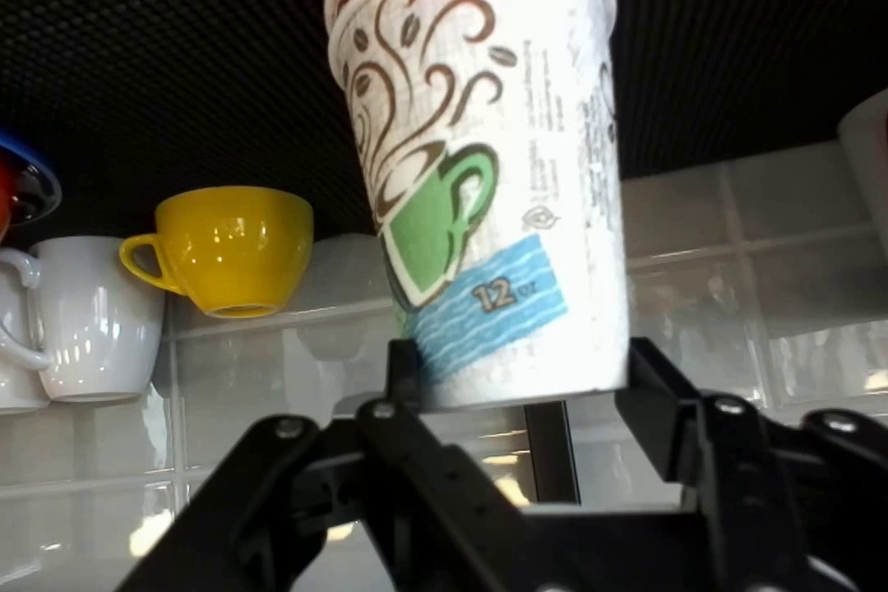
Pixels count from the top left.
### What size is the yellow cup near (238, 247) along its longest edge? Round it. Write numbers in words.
Eleven centimetres.

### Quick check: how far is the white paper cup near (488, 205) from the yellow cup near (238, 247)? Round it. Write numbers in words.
Twenty-three centimetres.

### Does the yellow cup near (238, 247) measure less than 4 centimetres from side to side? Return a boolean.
False

